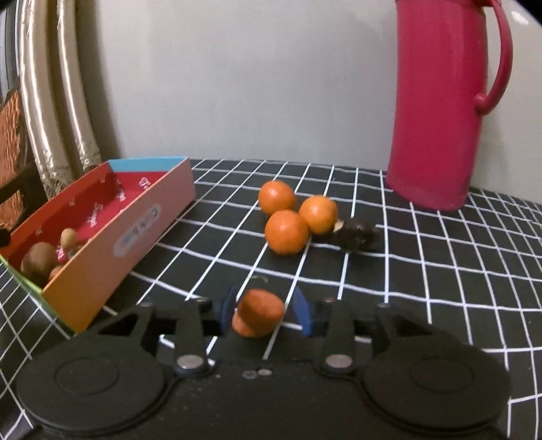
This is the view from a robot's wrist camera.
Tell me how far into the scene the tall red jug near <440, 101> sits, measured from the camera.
Roughly 0.207 m.
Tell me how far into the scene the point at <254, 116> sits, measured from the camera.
Roughly 0.428 m.
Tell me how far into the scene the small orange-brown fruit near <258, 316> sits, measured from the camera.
Roughly 0.136 m.
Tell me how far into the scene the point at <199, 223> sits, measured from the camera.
Roughly 0.286 m.
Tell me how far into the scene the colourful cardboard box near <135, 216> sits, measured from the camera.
Roughly 0.222 m.
